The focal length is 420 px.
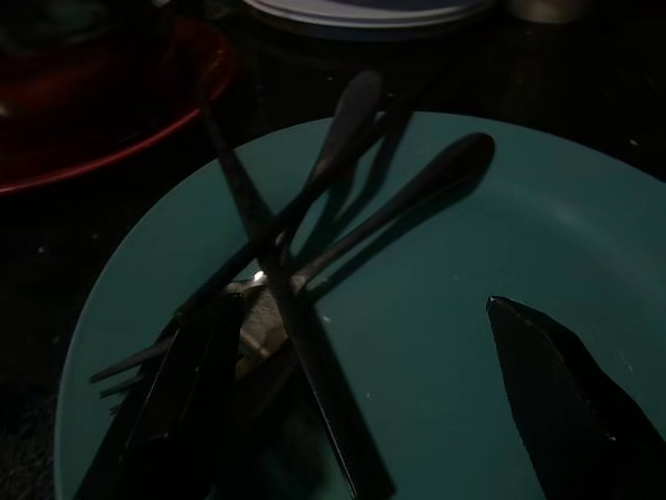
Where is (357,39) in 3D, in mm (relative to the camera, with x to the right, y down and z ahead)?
(19, -149, 308)

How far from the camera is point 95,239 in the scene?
170mm

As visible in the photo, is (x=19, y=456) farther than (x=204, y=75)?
No

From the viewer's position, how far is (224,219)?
0.156 metres

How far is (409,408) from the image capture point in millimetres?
116

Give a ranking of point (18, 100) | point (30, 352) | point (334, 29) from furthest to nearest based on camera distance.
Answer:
point (334, 29), point (18, 100), point (30, 352)

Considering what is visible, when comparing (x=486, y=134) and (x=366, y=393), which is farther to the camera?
(x=486, y=134)

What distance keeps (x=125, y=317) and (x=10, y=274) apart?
71 millimetres

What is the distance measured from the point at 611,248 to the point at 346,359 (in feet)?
0.336

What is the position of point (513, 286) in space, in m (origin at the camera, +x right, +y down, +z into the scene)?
(0.062, 0.015, 0.141)

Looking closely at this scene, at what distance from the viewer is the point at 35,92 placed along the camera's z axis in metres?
0.185

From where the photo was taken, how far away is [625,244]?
0.480 ft

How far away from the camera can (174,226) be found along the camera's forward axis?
151mm

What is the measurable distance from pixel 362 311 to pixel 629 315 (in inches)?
3.30

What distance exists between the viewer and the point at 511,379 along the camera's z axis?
9.6 cm

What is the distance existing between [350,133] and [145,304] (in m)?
0.111

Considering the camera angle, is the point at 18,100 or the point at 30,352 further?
the point at 18,100

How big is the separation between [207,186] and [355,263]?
6.7cm

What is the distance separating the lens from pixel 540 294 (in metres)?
0.139

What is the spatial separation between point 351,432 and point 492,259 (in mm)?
79

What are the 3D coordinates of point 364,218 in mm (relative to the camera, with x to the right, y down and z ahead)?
(13, -10, 167)

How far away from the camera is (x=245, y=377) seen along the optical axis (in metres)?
0.117

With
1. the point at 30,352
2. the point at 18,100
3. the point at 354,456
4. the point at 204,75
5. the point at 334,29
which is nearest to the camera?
the point at 354,456
